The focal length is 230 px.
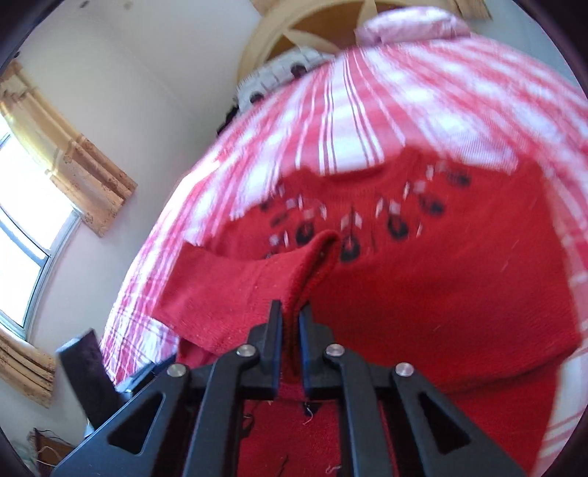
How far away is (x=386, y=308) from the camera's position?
143 mm

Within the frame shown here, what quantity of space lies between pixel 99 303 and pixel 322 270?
4.826ft

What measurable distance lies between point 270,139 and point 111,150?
135.6 centimetres

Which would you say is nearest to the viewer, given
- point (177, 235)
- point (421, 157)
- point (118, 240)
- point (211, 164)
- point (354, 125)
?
point (421, 157)

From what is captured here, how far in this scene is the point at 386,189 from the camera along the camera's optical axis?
211mm

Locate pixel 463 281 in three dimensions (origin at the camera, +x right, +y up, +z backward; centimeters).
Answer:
(11.6, -2.0, -11.4)

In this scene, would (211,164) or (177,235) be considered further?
(211,164)

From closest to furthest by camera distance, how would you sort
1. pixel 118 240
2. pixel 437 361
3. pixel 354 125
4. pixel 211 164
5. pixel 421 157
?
pixel 437 361 → pixel 421 157 → pixel 354 125 → pixel 211 164 → pixel 118 240

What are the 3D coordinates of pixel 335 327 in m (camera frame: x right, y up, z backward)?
(0.035, -0.056, -0.157)

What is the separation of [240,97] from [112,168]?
90.4 cm

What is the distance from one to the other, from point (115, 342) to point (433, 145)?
687mm

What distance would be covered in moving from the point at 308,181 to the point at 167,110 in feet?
6.266

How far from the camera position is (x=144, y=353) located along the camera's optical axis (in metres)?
0.293

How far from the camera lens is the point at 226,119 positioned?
152.2 centimetres

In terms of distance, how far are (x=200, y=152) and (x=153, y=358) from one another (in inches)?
73.06

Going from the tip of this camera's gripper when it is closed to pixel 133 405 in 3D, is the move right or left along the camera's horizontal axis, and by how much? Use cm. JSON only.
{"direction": "left", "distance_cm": 5.0}

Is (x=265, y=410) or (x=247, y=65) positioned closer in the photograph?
(x=265, y=410)

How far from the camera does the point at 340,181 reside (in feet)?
0.809

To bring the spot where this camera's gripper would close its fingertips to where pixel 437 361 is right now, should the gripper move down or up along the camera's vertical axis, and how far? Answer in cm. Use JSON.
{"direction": "down", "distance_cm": 3.1}

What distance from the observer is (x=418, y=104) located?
27.6 centimetres

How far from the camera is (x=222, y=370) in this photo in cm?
6.6

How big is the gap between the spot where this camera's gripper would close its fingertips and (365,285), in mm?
69

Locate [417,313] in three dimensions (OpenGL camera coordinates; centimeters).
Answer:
(8.6, -4.2, -12.7)

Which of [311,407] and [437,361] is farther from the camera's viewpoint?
[311,407]

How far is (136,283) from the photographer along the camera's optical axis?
0.477 m

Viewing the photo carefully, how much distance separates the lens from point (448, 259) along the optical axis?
0.433 feet

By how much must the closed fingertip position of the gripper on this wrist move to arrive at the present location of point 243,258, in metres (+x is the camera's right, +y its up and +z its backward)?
(-0.054, 0.028, -0.141)
